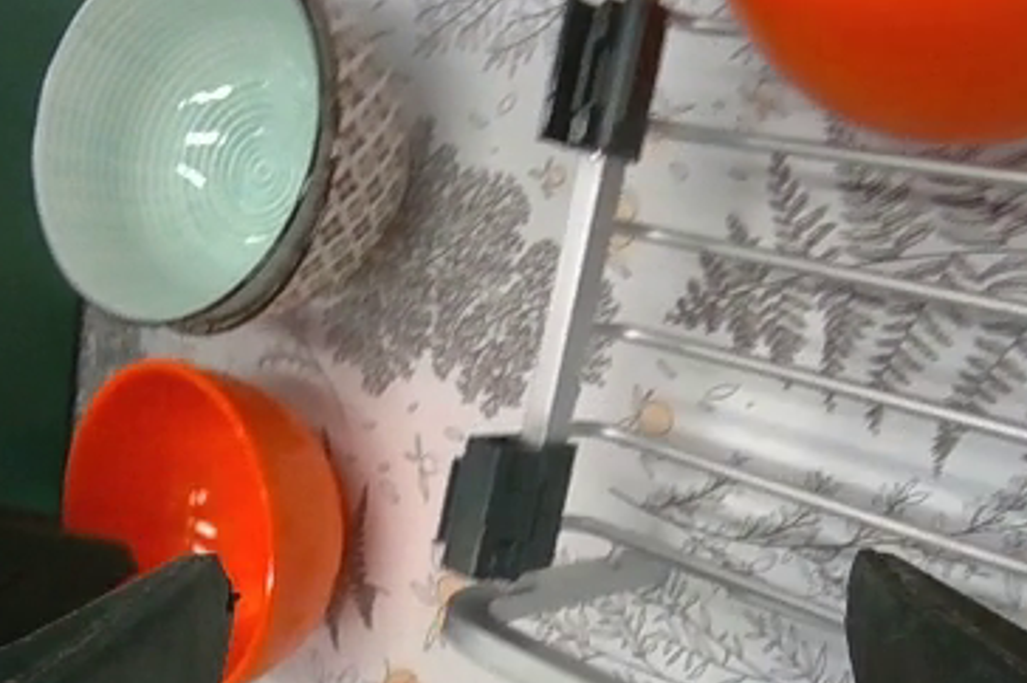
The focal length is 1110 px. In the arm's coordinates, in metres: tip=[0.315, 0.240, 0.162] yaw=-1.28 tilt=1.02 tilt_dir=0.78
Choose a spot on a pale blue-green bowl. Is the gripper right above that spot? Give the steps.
Pale blue-green bowl: at (190, 103)
Going straight down, the gripper lands at: (911, 507)
Error right in the picture: about -0.206 m
Error up in the picture: about 0.119 m
Picture right, in the arm's axes = (cos(yaw), sin(yaw)) = (cos(-1.28), sin(-1.28)) = (0.287, -0.958)
Picture up, in the arm's axes = (-sin(yaw), cos(yaw)) = (0.958, 0.287)
Move = error right * picture right + error up * picture up = -0.206 * (0.287, -0.958) + 0.119 * (0.958, 0.287) = (0.055, 0.232) m
Goal = tip + move = (0.315, 0.240) + (0.055, 0.232) = (0.370, 0.472) m
Length of the move = sqrt(0.055^2 + 0.232^2) = 0.238 m
Lined up (within 0.02 m)? 0.238 >= 0.02, so no
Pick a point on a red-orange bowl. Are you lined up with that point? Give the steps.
Red-orange bowl: at (190, 461)
Going straight down, the gripper lands at: (911, 507)
Error right in the picture: about -0.237 m
Error up in the picture: about 0.006 m
Picture right, in the arm's axes = (cos(yaw), sin(yaw)) = (cos(-1.28), sin(-1.28)) = (0.287, -0.958)
Picture up, in the arm's axes = (-sin(yaw), cos(yaw)) = (0.958, 0.287)
Move = error right * picture right + error up * picture up = -0.237 * (0.287, -0.958) + 0.006 * (0.958, 0.287) = (-0.062, 0.229) m
Goal = tip + move = (0.315, 0.240) + (-0.062, 0.229) = (0.253, 0.469) m
Length of the move = sqrt((-0.062)^2 + 0.229^2) = 0.237 m
Lined up (within 0.02 m)? 0.237 >= 0.02, so no
